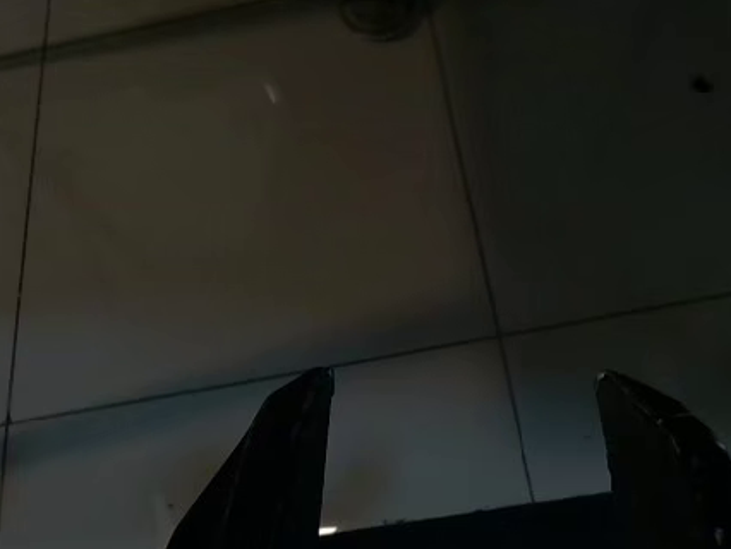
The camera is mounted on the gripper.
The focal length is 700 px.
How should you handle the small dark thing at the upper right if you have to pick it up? Lower your open jaws slowly around it and close them gently, since it's unclear what it is.
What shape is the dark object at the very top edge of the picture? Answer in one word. Round
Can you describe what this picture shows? It's a dim view past two dark gripper jaws of a shiny surface of large tiles with dark lines between them, with a dark rounded object at the top edge and a small dark spot at the upper right.
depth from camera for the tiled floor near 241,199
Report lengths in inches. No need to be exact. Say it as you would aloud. thirty-five inches
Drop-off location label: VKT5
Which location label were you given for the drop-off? The drop-off location label is VKT5.
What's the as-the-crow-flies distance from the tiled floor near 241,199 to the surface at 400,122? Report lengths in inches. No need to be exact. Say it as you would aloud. nine inches
